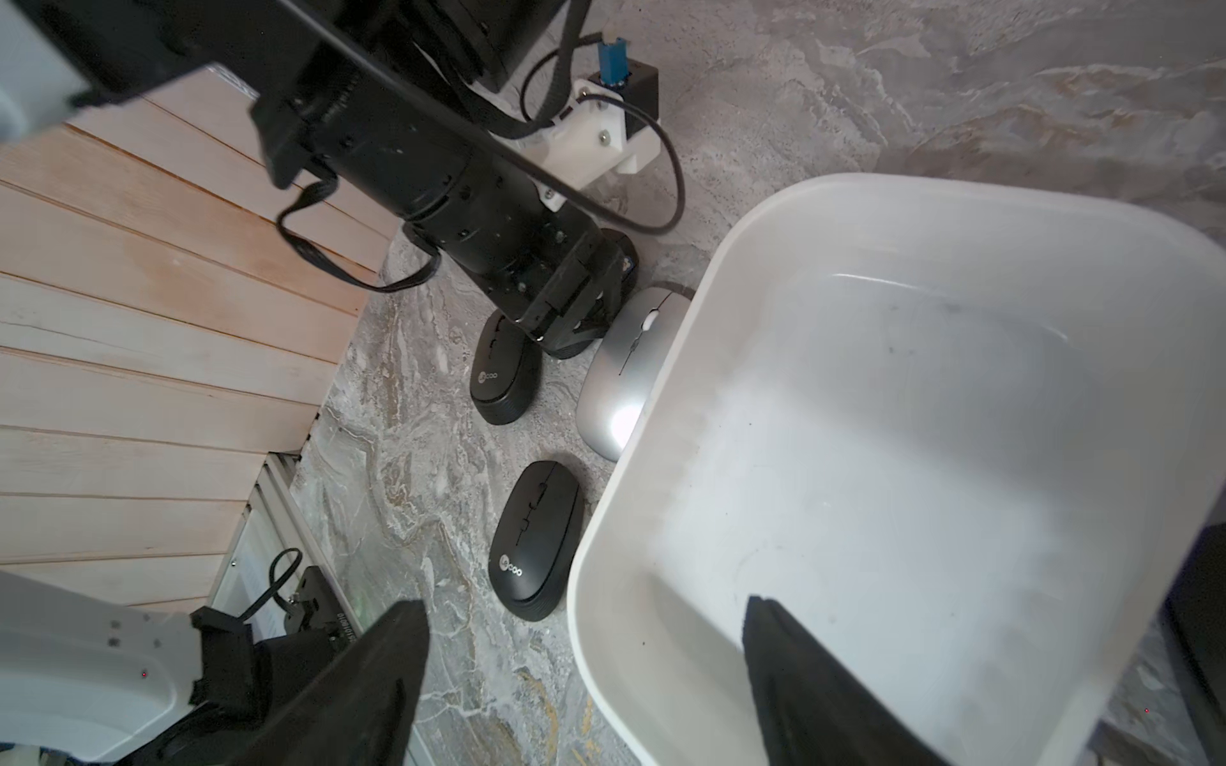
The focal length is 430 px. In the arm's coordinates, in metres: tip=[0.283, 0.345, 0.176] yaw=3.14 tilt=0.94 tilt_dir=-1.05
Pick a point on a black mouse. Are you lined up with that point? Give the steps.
Black mouse: at (538, 530)
Going straight down, the gripper lands at: (765, 567)
Error right in the picture ~ -0.132 m
Error up in the picture ~ 0.017 m
Picture right, in the arm's axes = (cos(yaw), sin(yaw)) = (cos(3.14), sin(3.14)) = (-1.000, 0.002)
Picture up, in the arm's axes = (-sin(yaw), cos(yaw)) = (-0.002, -1.000)
Move = error right * picture right + error up * picture up = -0.132 * (-1.000, 0.002) + 0.017 * (-0.002, -1.000) = (0.132, -0.017) m
Target = tip + move = (0.283, 0.345) + (0.132, -0.017) = (0.415, 0.328) m
Length of the move = sqrt(0.132**2 + (-0.017)**2) = 0.133 m
Lined up (within 0.02 m)? 0.133 >= 0.02, so no
